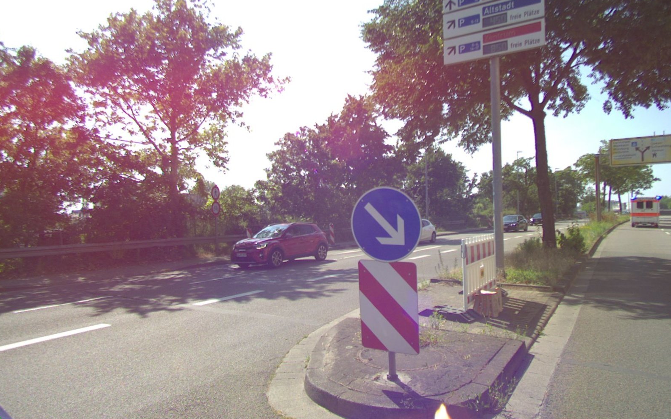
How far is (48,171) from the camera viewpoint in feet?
51.8

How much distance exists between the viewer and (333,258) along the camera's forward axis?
1707cm

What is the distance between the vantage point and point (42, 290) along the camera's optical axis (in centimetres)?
1136

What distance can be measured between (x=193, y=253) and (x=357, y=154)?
15999 millimetres

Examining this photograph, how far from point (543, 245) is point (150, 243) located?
14.6m

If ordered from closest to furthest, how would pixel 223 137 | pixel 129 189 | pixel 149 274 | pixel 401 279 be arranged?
pixel 401 279
pixel 149 274
pixel 129 189
pixel 223 137

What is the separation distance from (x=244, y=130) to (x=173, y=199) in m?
5.25

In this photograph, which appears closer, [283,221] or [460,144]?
[460,144]

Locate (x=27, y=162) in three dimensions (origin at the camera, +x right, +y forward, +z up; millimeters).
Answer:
(-11563, 15712, 1732)

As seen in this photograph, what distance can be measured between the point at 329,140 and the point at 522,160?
50048 millimetres

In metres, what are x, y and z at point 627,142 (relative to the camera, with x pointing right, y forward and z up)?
(23.94, 34.97, 5.31)

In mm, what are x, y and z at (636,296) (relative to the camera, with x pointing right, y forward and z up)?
(5529, 7850, -1549)

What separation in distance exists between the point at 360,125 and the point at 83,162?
19273mm

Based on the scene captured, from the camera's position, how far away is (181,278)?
42.3ft

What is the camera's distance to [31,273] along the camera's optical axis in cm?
1318

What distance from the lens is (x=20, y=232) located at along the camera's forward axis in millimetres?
13520

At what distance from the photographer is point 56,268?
544 inches

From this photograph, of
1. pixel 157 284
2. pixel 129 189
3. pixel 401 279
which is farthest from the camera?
pixel 129 189

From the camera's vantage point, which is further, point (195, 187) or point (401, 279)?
point (195, 187)

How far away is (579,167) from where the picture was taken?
4729cm

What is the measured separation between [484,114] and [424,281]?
11.3m

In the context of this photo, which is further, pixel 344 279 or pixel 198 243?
pixel 198 243

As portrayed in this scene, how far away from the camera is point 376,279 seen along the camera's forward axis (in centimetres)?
1088
